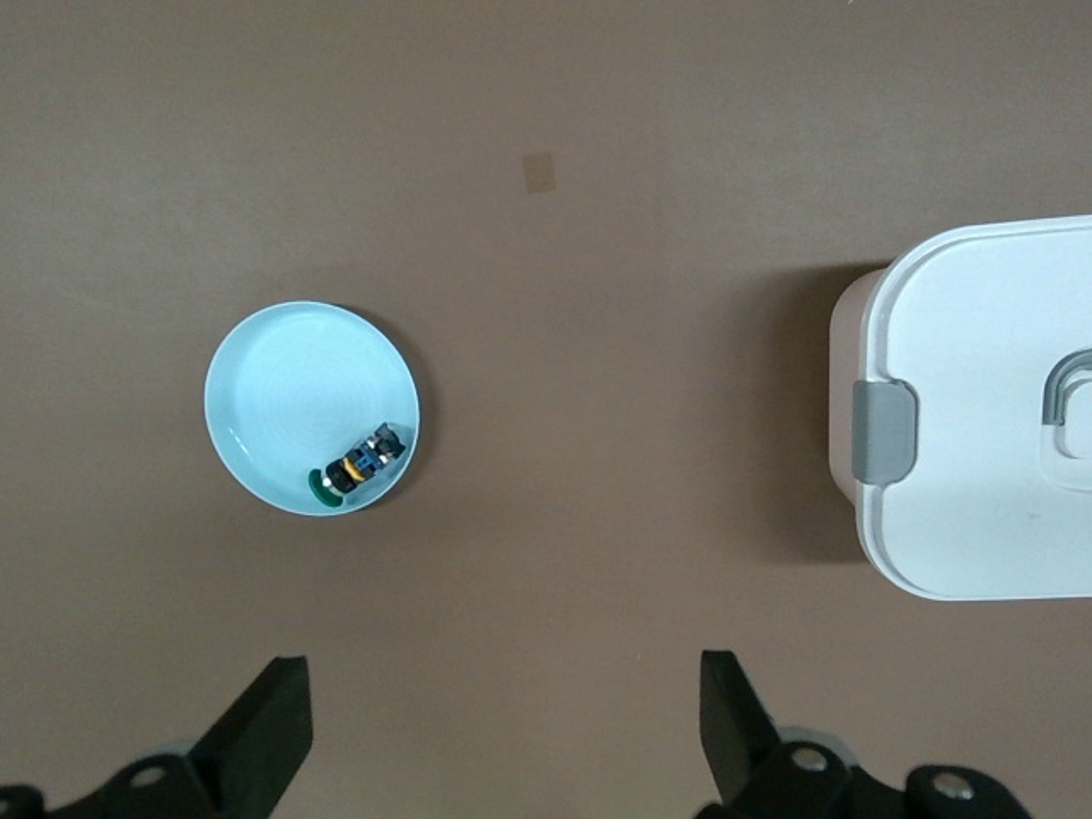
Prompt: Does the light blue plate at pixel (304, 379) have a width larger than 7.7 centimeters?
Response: Yes

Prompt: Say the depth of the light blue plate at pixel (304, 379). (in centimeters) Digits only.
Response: 56.7

